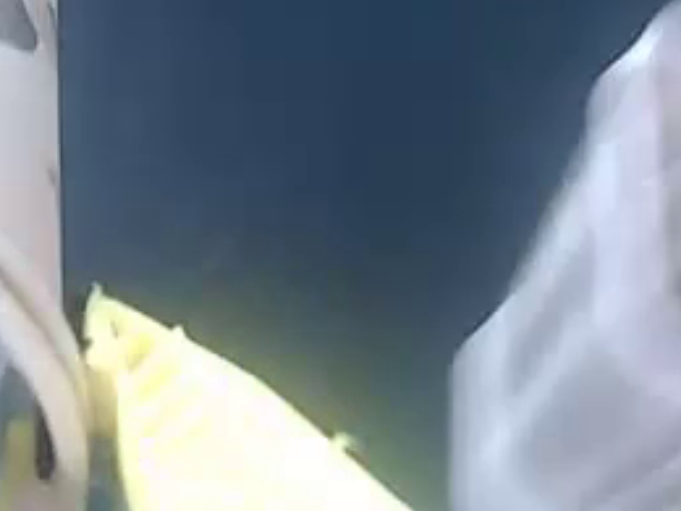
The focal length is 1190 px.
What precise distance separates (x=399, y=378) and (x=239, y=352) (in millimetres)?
53

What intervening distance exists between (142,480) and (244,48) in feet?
1.21

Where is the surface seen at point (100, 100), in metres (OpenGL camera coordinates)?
(-0.090, 0.058, -0.443)

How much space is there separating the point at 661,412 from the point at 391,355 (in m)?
0.12

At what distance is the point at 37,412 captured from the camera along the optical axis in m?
0.12

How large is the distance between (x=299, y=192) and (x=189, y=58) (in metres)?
0.07

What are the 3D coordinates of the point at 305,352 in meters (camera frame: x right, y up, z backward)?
(-0.012, -0.032, -0.404)

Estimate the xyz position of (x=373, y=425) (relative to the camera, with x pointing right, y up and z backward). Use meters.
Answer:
(0.010, -0.054, -0.395)

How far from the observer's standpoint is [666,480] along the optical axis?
1.096 ft

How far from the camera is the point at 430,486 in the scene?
388 millimetres

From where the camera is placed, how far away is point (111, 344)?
0.12 m

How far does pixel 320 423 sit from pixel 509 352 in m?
0.06

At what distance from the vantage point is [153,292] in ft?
1.34

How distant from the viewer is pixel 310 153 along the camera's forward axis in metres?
0.44

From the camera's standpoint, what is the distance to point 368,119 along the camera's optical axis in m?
0.45

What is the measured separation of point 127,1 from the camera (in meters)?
0.47

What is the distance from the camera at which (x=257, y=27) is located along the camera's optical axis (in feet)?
1.52
